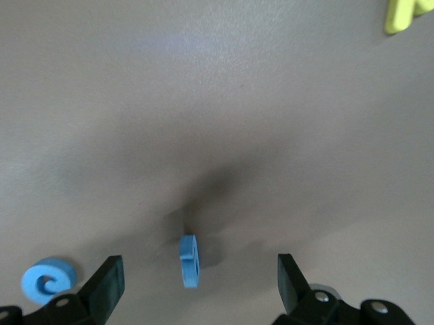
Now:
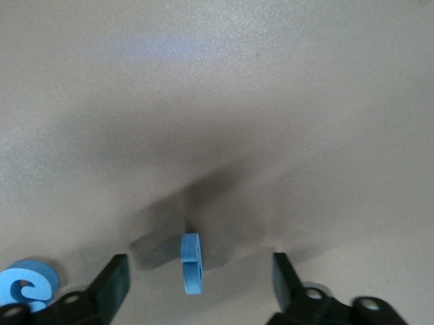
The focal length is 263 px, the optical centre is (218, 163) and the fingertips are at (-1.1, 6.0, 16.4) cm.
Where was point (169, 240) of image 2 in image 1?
[170, 241]
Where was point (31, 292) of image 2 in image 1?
[52, 287]
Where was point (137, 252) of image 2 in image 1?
[143, 253]
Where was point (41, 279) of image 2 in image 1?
[62, 275]
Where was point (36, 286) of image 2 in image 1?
[58, 281]
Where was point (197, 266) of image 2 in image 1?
[194, 262]
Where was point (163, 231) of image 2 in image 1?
[166, 232]
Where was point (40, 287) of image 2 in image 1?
[60, 282]
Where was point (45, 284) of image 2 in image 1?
[65, 280]
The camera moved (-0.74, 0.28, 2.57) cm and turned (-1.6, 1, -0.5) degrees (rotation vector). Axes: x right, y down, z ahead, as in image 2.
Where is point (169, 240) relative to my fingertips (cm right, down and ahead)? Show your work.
Same point in image 1: (170, 241)
Lens distortion: small
With the camera's turn undone = (170, 241) rotated by (1.6, -1, 0.5) degrees = (165, 233)
Disparity in y = 233 - 240 = -7 px, too small to triangulate
Depth ≈ 14.9 cm
Right of the camera = (x - centre x) × depth / focal length = (169 - 218) × 14.9 / 263 = -2.8 cm
Down from the camera = (y - centre y) × depth / focal length = (240 - 163) × 14.9 / 263 = 4.4 cm
Offset = (right, down, depth) - fingertips = (-2.8, 4.4, 14.9) - (-1.1, 6.0, 16.4) = (-1.7, -1.6, -1.5) cm
Would closing now pinch that exact spot? maybe
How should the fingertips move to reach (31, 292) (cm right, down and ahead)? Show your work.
Same point in image 1: (52, 287)
Lens distortion: small
With the camera's turn undone = (52, 287) rotated by (1.6, -1, 0.5) degrees = (47, 278)
Disparity in x = 47 - 31 = 16 px
Pixels from centre = 47 - 218 = -171 px
Depth = (focal length × move right - pixels from centre × move ahead) / disparity = (263 × (-0.74) - (-171) × 2.57) / 16 = (-194.62 - (-439.47)) / 16 = 244.85 / 16 = 15.3 cm
Right of the camera ≈ -11.0 cm
Down from the camera ≈ 7.7 cm
Offset = (right, down, depth) - fingertips = (-11.0, 7.7, 15.3) - (-1.1, 6.0, 16.4) = (-9.9, 1.7, -1.1) cm
Would closing now pinch that exact spot? no
